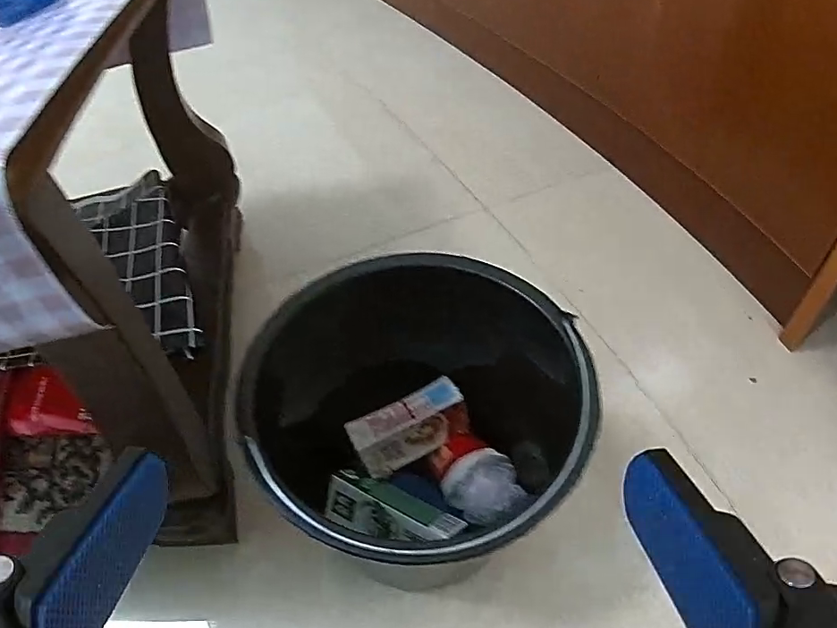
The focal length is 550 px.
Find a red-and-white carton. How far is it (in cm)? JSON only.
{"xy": [407, 424], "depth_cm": 49.1}
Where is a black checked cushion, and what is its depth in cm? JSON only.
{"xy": [139, 250], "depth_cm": 63.2}
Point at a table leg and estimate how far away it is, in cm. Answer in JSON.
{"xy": [187, 177], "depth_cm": 70.6}
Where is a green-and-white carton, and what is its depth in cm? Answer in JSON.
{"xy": [383, 509], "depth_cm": 46.7}
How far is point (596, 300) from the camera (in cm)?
71.3
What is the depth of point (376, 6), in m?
1.496
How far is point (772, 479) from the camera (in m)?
0.516
